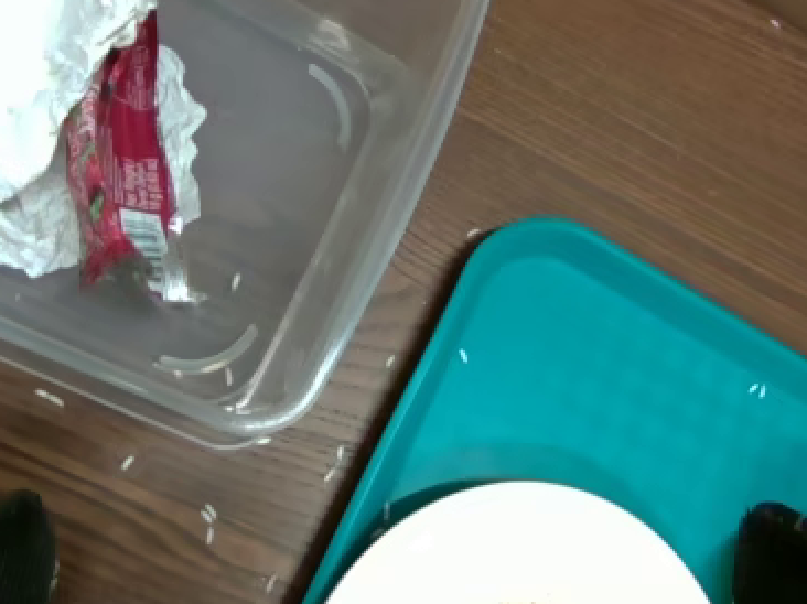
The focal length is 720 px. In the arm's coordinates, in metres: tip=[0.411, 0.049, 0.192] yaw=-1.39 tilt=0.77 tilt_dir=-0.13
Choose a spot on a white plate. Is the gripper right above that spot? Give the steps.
White plate: at (514, 541)
Going straight down, the gripper lands at: (245, 493)
Error right in the image ~ 0.106 m
Error up in the image ~ -0.018 m
Image right, in the arm's axes = (cos(yaw), sin(yaw)) = (cos(-1.39), sin(-1.39)) = (0.180, -0.984)
Image up, in the arm's axes = (-sin(yaw), cos(yaw)) = (0.984, 0.180)
Move = error right * image right + error up * image up = 0.106 * (0.180, -0.984) + (-0.018) * (0.984, 0.180) = (0.001, -0.108) m
New position = tip + move = (0.411, 0.049) + (0.001, -0.108) = (0.412, -0.059) m
Length of the move = sqrt(0.001**2 + (-0.108)**2) = 0.108 m
Lined up (within 0.02 m)? 0.108 >= 0.02, so no
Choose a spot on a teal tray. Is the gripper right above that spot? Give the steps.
Teal tray: at (603, 400)
Going straight down, the gripper lands at: (245, 493)
Error right in the image ~ 0.158 m
Error up in the image ~ 0.041 m
Image right, in the arm's axes = (cos(yaw), sin(yaw)) = (cos(-1.39), sin(-1.39)) = (0.180, -0.984)
Image up, in the arm's axes = (-sin(yaw), cos(yaw)) = (0.984, 0.180)
Move = error right * image right + error up * image up = 0.158 * (0.180, -0.984) + 0.041 * (0.984, 0.180) = (0.069, -0.148) m
New position = tip + move = (0.411, 0.049) + (0.069, -0.148) = (0.480, -0.099) m
Length of the move = sqrt(0.069**2 + (-0.148)**2) = 0.163 m
Lined up (within 0.02 m)? 0.163 >= 0.02, so no
